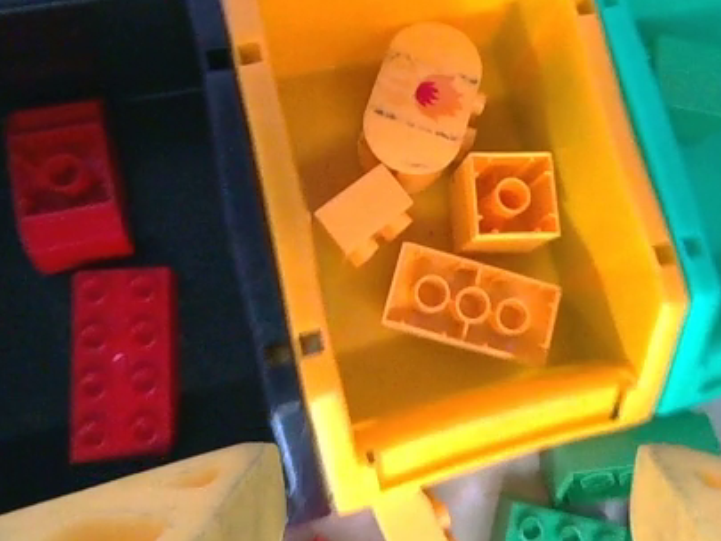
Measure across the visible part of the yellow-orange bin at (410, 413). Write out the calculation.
True span ≈ 12.0 cm
Edge pixels: (273, 236), (638, 153)
Span in pixels = √((638 - 273)² + (236 - 153)²) = 374 px
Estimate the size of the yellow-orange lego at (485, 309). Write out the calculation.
True span ≈ 6.3 cm
Edge pixels: (393, 283), (552, 328)
Span in pixels = √((552 - 393)² + (328 - 283)²) = 165 px
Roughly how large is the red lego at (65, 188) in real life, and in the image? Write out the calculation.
True span ≈ 5.8 cm
Edge pixels: (50, 107), (80, 265)
Span in pixels = √((80 - 50)² + (265 - 107)²) = 161 px
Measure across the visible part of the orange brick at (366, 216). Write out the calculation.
True span ≈ 3.0 cm
Edge pixels: (335, 240), (402, 189)
Span in pixels = √((402 - 335)² + (240 - 189)²) = 84 px
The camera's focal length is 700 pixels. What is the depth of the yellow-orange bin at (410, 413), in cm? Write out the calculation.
Distance from the camera = focal length · true span / span in pixels = 700 · 12.0 / 374 = 22.5 cm
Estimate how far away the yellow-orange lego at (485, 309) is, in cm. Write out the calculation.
Distance from the camera = focal length · true span / span in pixels = 700 · 6.3 / 165 = 26.7 cm
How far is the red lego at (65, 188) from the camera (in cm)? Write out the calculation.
Distance from the camera = focal length · true span / span in pixels = 700 · 5.8 / 161 = 25.2 cm
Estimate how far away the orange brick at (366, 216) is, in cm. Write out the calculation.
Distance from the camera = focal length · true span / span in pixels = 700 · 3.0 / 84 = 25.0 cm
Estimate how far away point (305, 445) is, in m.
0.205
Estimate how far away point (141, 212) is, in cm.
26.8
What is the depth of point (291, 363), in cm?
19.6
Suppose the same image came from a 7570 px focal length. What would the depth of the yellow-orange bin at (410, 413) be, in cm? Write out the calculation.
Distance from the camera = focal length · true span / span in pixels = 7570 · 12.0 / 374 = 242.9 cm
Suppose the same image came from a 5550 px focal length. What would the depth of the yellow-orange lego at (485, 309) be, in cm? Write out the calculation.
Distance from the camera = focal length · true span / span in pixels = 5550 · 6.3 / 165 = 211.9 cm
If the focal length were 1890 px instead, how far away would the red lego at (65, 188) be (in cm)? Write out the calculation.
Distance from the camera = focal length · true span / span in pixels = 1890 · 5.8 / 161 = 68.1 cm
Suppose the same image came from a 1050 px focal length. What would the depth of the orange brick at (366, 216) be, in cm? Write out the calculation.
Distance from the camera = focal length · true span / span in pixels = 1050 · 3.0 / 84 = 37.5 cm
